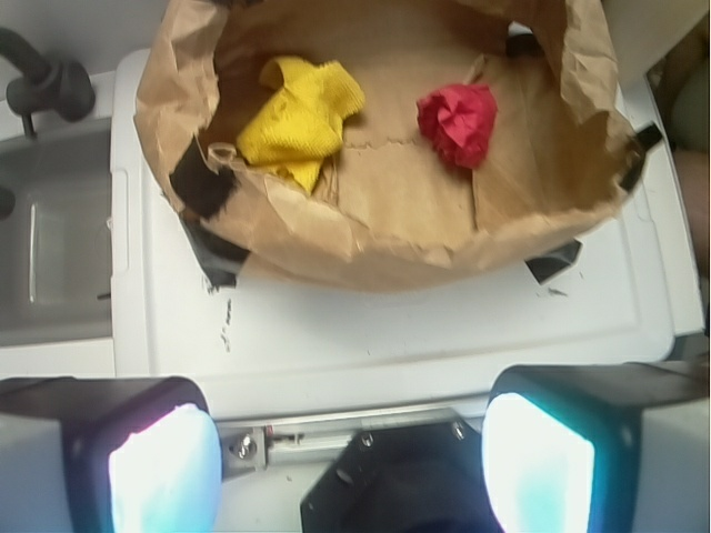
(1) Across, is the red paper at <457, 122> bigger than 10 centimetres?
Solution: no
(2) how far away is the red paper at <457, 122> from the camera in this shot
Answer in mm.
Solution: 235 millimetres
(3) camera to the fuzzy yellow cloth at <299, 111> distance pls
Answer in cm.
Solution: 24.1 centimetres
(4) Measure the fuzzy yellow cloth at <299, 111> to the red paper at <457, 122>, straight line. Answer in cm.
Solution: 10.4 centimetres
